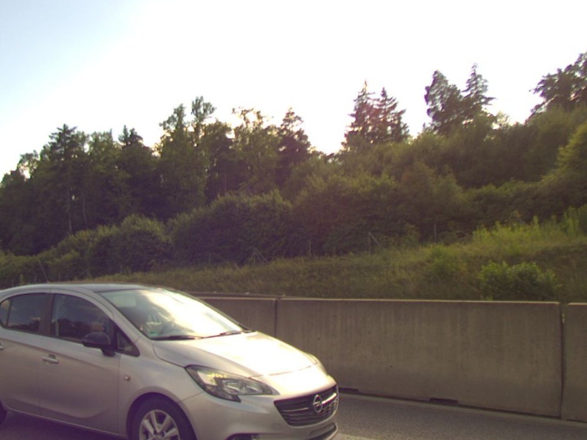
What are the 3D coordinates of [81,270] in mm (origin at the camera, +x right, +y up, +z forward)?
(-19689, -4477, 55661)

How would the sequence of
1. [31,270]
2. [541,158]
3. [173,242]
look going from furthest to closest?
[31,270] > [541,158] > [173,242]

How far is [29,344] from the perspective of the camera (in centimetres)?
520

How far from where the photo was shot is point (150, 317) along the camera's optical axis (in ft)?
20.6

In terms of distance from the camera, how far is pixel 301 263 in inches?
1417

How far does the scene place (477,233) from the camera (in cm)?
3358

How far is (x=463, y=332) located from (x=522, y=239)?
86.2 feet

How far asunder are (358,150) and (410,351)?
217ft

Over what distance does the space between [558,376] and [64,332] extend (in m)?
5.11

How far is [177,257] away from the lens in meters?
46.6

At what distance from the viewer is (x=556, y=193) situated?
37.2 metres

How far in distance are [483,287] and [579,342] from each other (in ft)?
71.8

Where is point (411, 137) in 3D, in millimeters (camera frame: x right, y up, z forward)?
(10457, 7225, 61572)

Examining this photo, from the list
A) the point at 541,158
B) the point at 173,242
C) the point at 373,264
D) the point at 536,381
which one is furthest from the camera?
the point at 541,158

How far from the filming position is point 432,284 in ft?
96.7

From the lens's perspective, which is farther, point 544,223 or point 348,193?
point 348,193

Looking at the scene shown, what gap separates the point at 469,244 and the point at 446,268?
19.7ft

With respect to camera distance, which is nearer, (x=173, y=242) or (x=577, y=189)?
(x=577, y=189)

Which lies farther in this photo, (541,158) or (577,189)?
(541,158)

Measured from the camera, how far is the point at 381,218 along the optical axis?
1600 inches

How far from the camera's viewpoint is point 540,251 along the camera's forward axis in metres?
29.7

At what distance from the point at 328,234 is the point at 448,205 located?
24.1 feet

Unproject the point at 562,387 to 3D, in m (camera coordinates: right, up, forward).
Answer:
(2.75, -1.72, 7.09)
